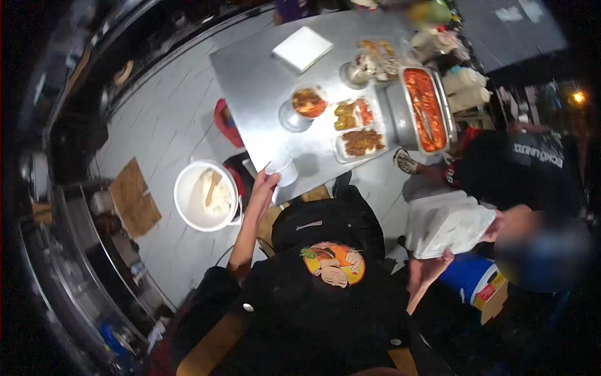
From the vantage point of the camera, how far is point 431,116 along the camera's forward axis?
0.541m

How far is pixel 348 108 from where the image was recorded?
61.8cm

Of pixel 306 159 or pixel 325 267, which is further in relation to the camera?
pixel 306 159

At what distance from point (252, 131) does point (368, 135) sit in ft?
1.274

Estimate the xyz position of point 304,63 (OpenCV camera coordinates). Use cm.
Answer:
(-0.6, -39.5, 55.2)

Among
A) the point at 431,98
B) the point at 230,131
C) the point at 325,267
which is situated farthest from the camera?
the point at 230,131

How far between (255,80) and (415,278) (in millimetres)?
748

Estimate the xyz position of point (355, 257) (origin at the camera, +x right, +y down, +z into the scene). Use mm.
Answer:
(89, 137, 325)

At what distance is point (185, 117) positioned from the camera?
119.1cm

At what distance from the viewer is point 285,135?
623 millimetres

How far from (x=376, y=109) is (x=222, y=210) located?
0.774 m

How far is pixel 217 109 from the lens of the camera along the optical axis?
3.378 feet

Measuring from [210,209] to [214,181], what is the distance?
135 millimetres

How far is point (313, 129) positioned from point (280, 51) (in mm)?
301

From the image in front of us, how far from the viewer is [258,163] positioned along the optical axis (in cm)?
61.8

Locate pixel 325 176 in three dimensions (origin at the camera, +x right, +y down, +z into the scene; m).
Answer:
(0.065, -0.019, 0.650)

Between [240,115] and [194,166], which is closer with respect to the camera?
[240,115]

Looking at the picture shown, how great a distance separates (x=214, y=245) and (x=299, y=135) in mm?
1199

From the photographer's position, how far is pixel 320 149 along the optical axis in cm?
63.7

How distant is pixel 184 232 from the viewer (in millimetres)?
1309

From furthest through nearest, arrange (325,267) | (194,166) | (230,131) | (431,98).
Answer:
(230,131)
(194,166)
(431,98)
(325,267)

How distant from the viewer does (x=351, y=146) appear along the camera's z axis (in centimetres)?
61.1
